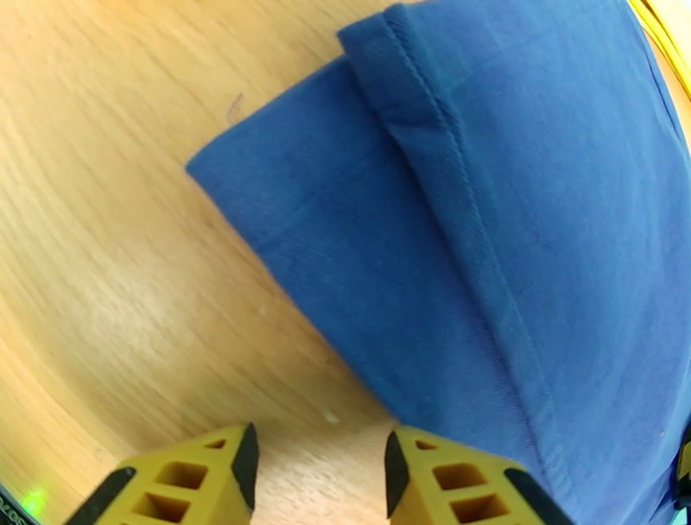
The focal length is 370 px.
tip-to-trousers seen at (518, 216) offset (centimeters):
6 right; 5 up; 4 forward
